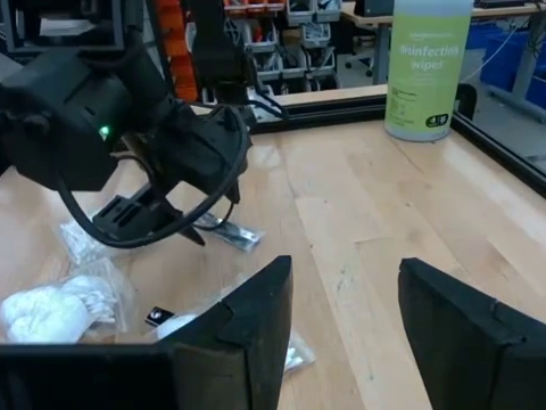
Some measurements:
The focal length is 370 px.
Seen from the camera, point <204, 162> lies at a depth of 0.30 metres.
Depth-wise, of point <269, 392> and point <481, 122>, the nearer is point <269, 392>.
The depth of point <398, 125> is 0.56 metres.
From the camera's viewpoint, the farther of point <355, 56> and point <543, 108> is point <355, 56>.
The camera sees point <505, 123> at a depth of 2.40 metres.
